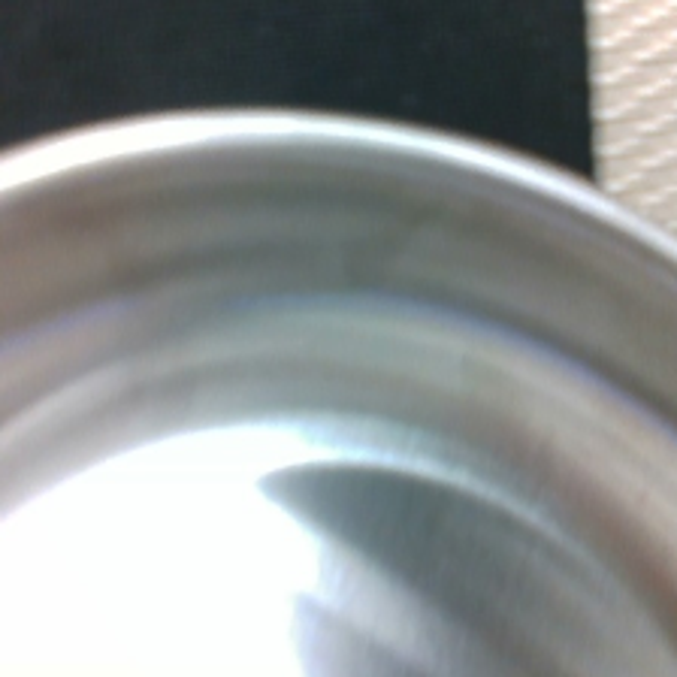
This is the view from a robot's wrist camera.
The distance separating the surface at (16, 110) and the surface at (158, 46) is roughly 0.6 inches.
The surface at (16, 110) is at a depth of 3.1 inches.
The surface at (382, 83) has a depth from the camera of 3.2 inches.
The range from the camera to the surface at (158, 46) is 3.1 inches.
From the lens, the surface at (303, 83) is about 3.2 inches away.
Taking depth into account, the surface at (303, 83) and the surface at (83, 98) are 0.9 inches apart.
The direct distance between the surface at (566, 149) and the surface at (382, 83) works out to 0.8 inches.
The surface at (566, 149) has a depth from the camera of 3.3 inches.
